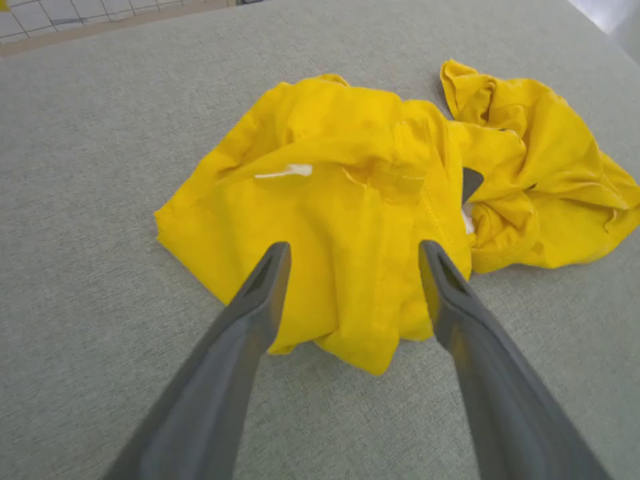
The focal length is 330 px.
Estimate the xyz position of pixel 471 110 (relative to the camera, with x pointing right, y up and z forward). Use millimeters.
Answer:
(120, 103, 247)

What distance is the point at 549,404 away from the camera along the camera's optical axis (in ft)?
0.185

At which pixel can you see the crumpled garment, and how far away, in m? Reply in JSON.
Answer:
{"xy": [343, 166], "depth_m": 0.142}

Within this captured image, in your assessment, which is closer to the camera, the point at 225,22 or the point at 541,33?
the point at 225,22

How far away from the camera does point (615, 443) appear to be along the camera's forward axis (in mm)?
186

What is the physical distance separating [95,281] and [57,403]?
0.056 meters

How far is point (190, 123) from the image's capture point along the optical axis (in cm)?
21.9

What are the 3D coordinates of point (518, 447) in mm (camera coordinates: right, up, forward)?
(33, -35, 52)

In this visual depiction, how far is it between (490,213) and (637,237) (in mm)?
163

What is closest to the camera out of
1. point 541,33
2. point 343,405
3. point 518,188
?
point 343,405

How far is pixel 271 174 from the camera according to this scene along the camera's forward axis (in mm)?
147

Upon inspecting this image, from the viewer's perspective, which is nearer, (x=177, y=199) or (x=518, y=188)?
(x=177, y=199)

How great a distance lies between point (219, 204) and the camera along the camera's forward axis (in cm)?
15.7

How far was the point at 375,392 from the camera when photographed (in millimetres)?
170

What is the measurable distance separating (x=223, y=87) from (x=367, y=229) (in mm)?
172

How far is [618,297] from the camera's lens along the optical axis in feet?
0.736

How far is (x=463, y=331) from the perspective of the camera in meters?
0.074

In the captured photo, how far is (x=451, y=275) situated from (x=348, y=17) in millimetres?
321
